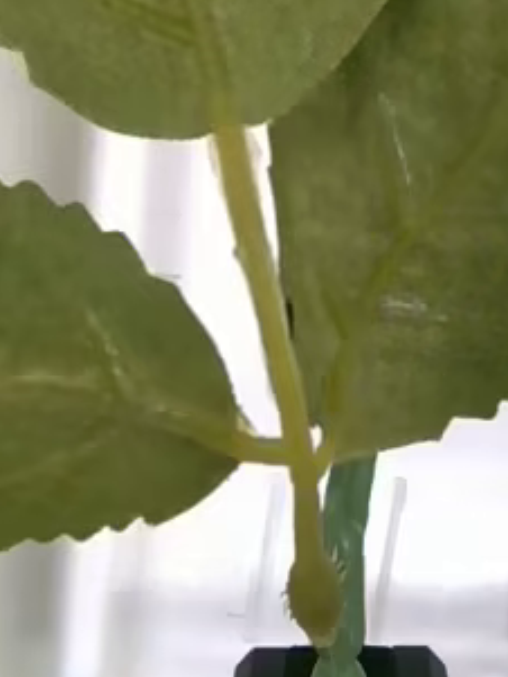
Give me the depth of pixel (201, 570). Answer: Approx. 35 centimeters
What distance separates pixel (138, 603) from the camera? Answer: Approx. 35 centimeters
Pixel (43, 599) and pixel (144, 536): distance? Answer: Approx. 5 centimeters
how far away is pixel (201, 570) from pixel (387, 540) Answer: Approx. 7 centimeters
